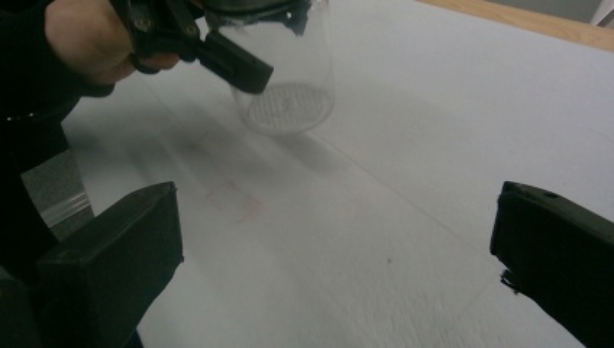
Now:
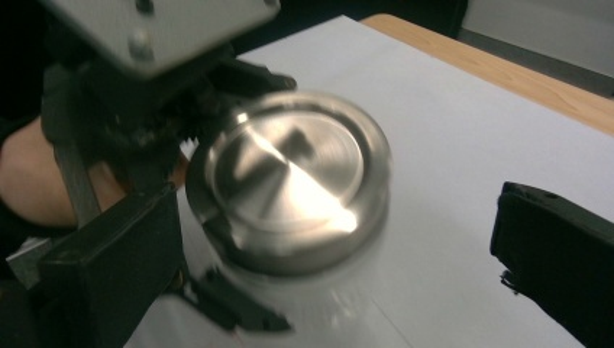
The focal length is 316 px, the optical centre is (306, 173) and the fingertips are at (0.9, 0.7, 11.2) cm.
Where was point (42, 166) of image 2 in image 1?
[82, 9]
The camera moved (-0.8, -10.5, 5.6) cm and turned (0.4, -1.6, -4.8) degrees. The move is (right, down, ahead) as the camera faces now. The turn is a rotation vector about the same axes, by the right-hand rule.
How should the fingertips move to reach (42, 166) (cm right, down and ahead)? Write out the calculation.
In image 1: (82, 9)
Lens distortion: small
With the camera's turn undone = (82, 9) rotated by (-0.4, 1.6, 4.8) degrees = (110, -3)
Disparity in y = -3 - 166 = -169 px
Pixels from centre = -3 - 173 = -176 px
Depth = (focal length * move down - pixels from centre * move ahead) / disparity = (316 * (-10.5) - (-176) * 5.6) / (-169) = (-3318 - (-985.6)) / (-169) = -2332.4 / (-169) = 13.8 cm
Right of the camera ~ -11.7 cm
Down from the camera ~ -0.3 cm
Offset = (right, down, depth) - fingertips = (-11.7, -0.3, 13.8) - (0.9, 0.7, 11.2) = (-12.6, -1.0, 2.6) cm
Would closing now pinch that exact spot? no
